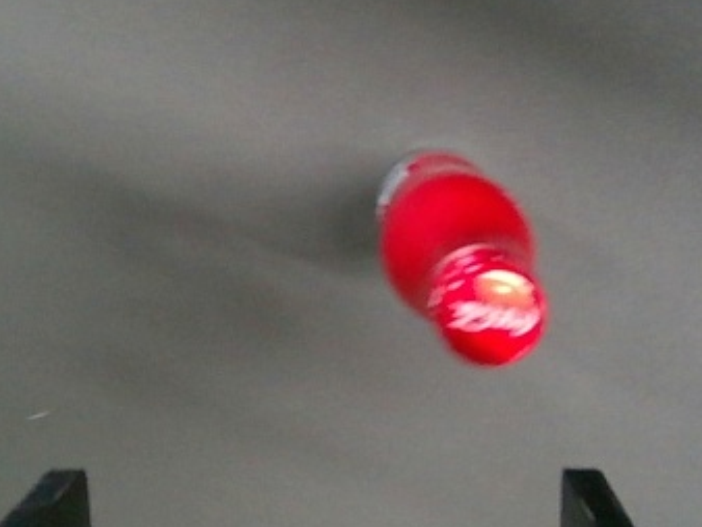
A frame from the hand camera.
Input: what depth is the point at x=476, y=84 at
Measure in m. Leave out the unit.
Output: 0.359
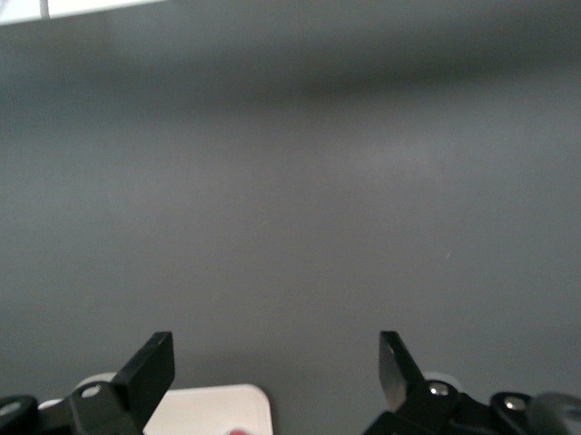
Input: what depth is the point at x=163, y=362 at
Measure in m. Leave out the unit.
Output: 0.132
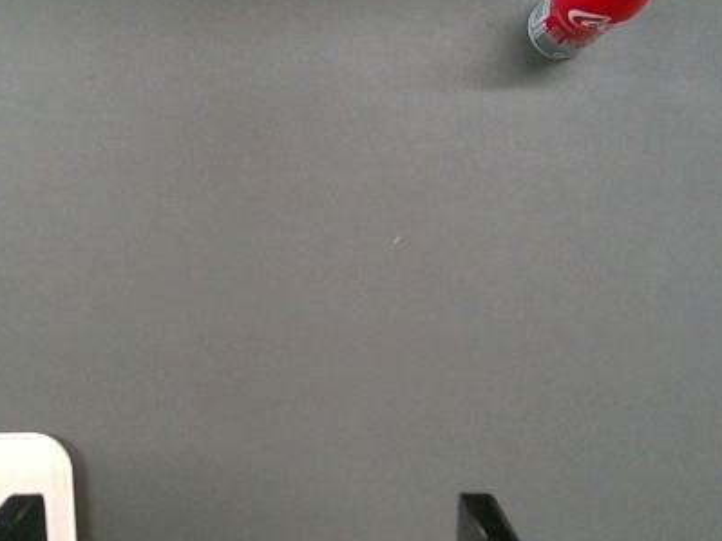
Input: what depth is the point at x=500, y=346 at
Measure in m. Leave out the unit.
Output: 0.605
